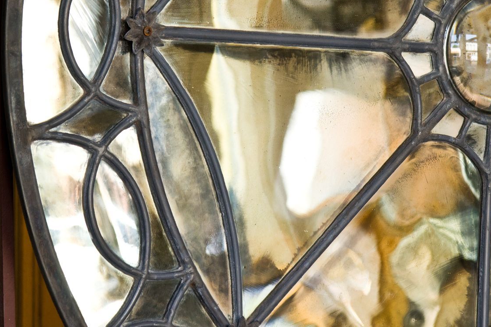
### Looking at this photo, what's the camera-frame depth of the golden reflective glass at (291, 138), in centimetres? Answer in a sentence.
Measured from the camera, the golden reflective glass at (291, 138) is 90 cm away.

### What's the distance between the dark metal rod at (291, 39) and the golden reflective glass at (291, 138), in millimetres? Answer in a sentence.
The straight-line distance between the dark metal rod at (291, 39) and the golden reflective glass at (291, 138) is 74 mm.

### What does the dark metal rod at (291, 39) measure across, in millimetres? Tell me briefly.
The dark metal rod at (291, 39) measures 7 mm across.

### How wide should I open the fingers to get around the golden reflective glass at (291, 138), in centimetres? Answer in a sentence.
Side to side, the width of the golden reflective glass at (291, 138) is about 19 cm.

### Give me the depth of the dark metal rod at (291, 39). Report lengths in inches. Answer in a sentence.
The dark metal rod at (291, 39) appears at a camera distance of 35 in.

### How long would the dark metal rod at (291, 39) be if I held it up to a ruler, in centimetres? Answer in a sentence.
Physically, the dark metal rod at (291, 39) is about 20 cm in length.

